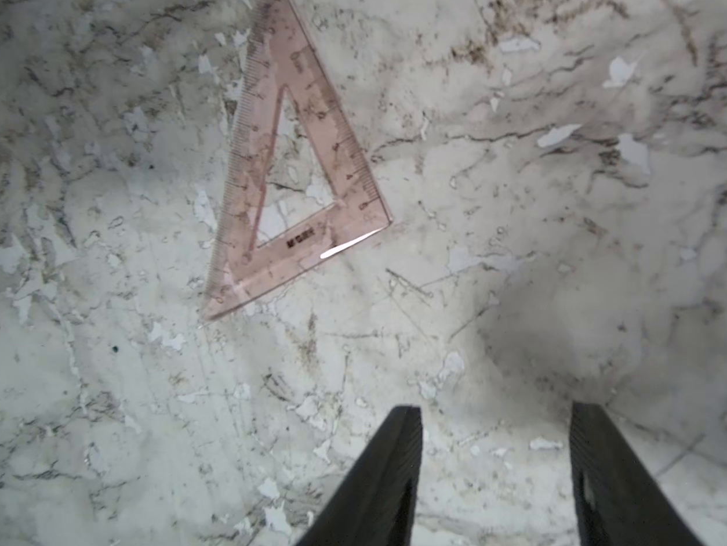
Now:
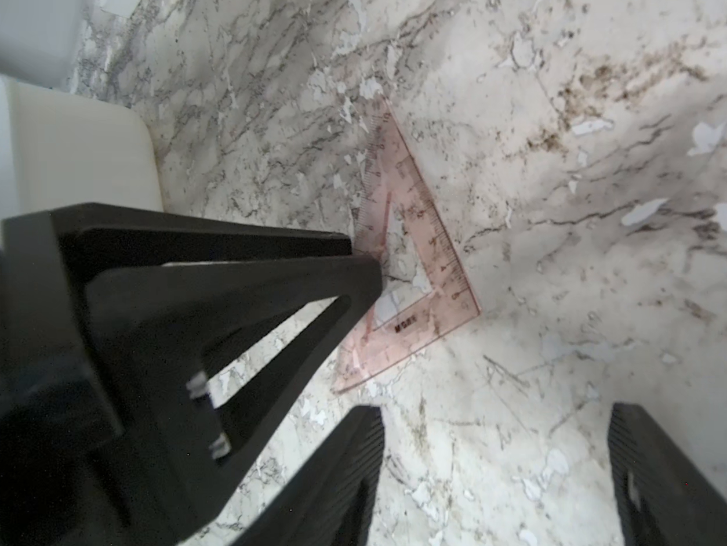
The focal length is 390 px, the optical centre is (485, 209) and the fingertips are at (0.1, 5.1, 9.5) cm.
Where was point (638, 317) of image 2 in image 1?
[542, 232]
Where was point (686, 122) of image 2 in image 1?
[605, 55]
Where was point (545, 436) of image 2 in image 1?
[444, 341]
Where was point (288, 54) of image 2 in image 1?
out of view
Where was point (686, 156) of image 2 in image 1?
[601, 88]
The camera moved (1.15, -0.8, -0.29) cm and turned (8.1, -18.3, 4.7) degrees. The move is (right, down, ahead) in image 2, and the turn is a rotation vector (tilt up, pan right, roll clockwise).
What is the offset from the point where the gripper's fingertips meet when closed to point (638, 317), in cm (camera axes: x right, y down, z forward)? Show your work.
Same point in image 1: (542, 232)
Lens distortion: small
Without the rotation = (542, 232) rotated by (-8.1, 18.3, -4.7) degrees = (688, 283)
Disparity in x = 688 − 638 = 50 px
Pixels from centre = 688 − 485 = 203 px
Depth = (focal length × move right − pixels from centre × move ahead) ÷ disparity = (390 × 1.15 − 203 × (-0.29)) ÷ 50 = (448.5 − (-58.87)) ÷ 50 = 507.37 ÷ 50 = 10.1 cm
Right of the camera ≈ 4.0 cm
Down from the camera ≈ 2.6 cm
From the fingertips = (right, down, depth) − fingertips = (4.0, 2.6, 10.1) − (0.1, 5.1, 9.5) = (3.9, -2.5, 0.6) cm
If I closed now, would that point be between the fingertips? no
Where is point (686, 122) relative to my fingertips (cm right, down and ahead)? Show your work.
Same point in image 1: (605, 55)
Lens distortion: small
Without the rotation = (605, 55) rotated by (-8.1, 18.3, -4.7) degrees = (738, 82)
Disparity in x = 738 − 686 = 52 px
Pixels from centre = 738 − 485 = 253 px
Depth = (focal length × move right − pixels from centre × move ahead) ÷ disparity = (390 × 1.15 − 253 × (-0.29)) ÷ 52 = (448.5 − (-73.37)) ÷ 52 = 521.87 ÷ 52 = 10.0 cm
Right of the camera = (x − centre x) × depth ÷ focal length = (686 − 485) × 10.0 ÷ 390 = 5.2 cm
Down from the camera = (y − centre y) × depth ÷ focal length = (122 − 209) × 10.0 ÷ 390 = -2.2 cm
From the fingertips = (right, down, depth) − fingertips = (5.2, -2.2, 10.0) − (0.1, 5.1, 9.5) = (5.1, -7.3, 0.5) cm
If I closed now, would that point be between the fingertips? no
